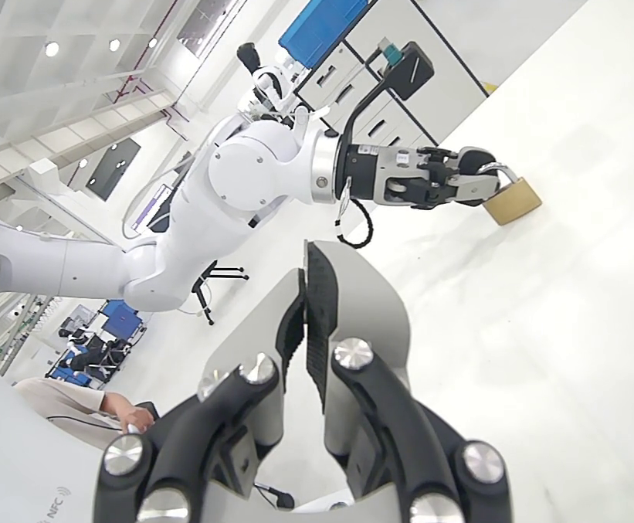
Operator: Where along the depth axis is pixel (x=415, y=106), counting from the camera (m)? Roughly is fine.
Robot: about 1.93 m
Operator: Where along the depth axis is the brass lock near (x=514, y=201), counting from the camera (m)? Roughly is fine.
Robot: about 0.37 m
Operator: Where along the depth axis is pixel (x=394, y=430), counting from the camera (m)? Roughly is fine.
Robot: about 0.07 m
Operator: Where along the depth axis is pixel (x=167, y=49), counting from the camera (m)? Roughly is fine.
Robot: about 5.40 m
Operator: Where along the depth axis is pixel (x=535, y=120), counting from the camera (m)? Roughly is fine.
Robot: about 0.46 m
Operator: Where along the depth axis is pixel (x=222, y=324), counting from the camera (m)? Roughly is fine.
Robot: about 3.10 m
